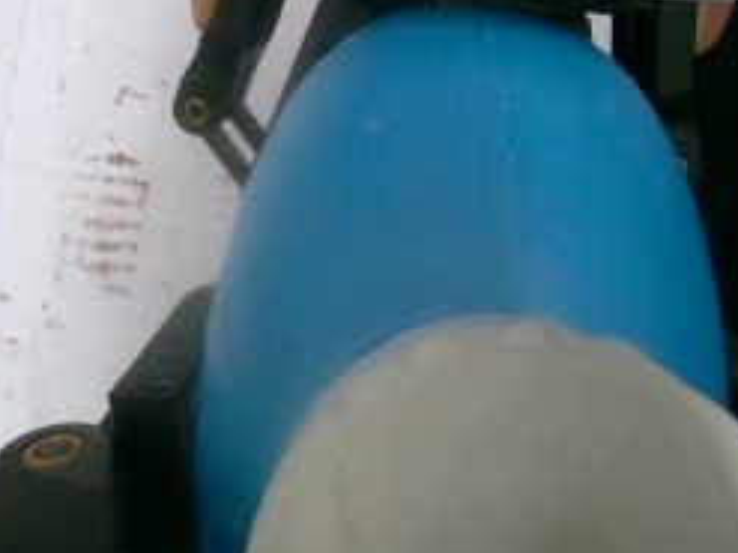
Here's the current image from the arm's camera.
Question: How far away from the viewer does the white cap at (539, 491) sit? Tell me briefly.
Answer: 5.9 centimetres or so.

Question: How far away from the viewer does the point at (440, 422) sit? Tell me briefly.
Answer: 6.2 centimetres or so.

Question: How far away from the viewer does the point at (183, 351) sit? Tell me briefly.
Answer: 9.7 centimetres or so.

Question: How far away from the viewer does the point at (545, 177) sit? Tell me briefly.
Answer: 7.7 centimetres or so.

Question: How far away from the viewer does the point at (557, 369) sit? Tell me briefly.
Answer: 6.3 centimetres or so.

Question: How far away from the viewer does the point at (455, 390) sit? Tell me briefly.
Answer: 6.3 centimetres or so.

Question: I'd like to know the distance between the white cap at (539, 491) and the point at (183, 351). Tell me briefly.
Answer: Looks like 5.9 centimetres.

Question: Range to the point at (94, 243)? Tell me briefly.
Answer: Maybe 33.6 centimetres.

